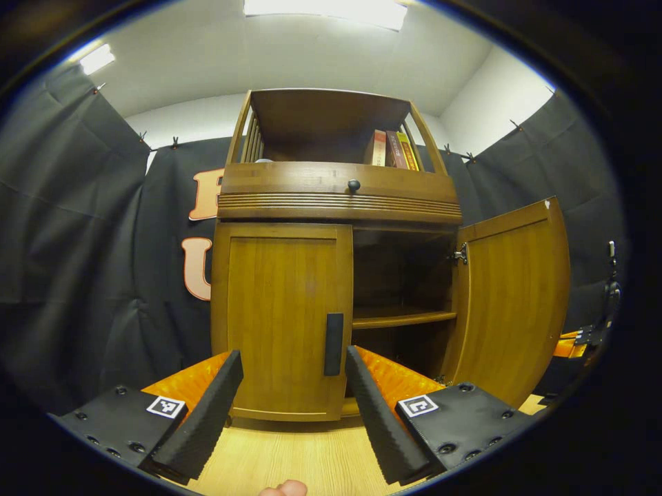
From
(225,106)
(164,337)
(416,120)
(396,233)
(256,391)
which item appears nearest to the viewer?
(256,391)

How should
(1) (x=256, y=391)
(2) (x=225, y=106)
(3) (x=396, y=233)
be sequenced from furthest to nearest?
(2) (x=225, y=106) > (3) (x=396, y=233) > (1) (x=256, y=391)

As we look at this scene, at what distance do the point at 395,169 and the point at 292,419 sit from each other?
71.4 cm

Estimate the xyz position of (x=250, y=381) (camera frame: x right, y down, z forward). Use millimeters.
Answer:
(-152, 317, 358)

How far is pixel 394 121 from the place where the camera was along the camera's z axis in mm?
755

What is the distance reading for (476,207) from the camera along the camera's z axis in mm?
1098

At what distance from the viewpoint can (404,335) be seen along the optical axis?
75.5 centimetres

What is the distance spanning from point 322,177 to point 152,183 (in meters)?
1.079

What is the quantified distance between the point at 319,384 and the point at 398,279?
54.3cm

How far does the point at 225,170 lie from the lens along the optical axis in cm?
45.4

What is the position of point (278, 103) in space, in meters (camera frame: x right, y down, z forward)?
(-0.169, -0.633, 0.660)

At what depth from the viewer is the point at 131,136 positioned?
0.707 meters

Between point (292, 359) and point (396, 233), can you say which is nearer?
point (292, 359)

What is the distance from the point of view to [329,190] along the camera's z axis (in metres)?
0.462

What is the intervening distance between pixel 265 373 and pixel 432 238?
1.767 feet

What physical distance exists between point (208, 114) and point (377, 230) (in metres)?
2.214

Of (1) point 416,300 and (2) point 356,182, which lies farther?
(1) point 416,300

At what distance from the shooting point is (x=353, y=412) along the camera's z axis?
0.419 metres

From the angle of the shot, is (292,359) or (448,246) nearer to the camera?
(292,359)

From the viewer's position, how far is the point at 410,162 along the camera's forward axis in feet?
2.220

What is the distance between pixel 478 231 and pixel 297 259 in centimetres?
40.9

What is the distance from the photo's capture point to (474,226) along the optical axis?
43.2 cm

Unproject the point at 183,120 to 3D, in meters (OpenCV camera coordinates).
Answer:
(-1.420, -1.531, 1.512)
